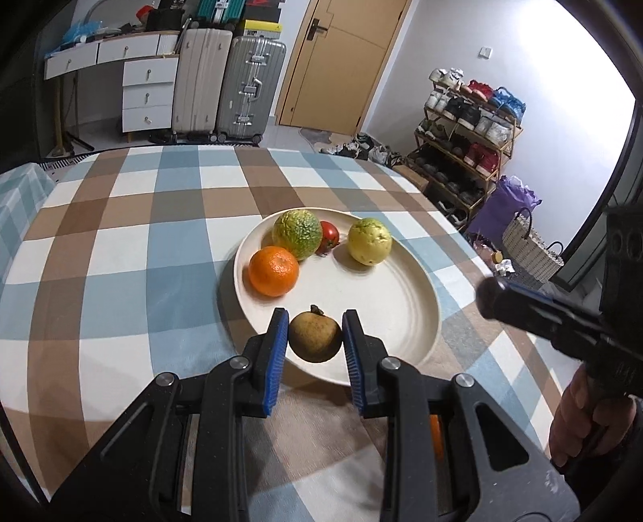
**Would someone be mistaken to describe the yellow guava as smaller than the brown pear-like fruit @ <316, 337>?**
Yes

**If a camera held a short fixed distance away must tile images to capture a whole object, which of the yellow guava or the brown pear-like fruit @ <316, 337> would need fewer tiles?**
The brown pear-like fruit

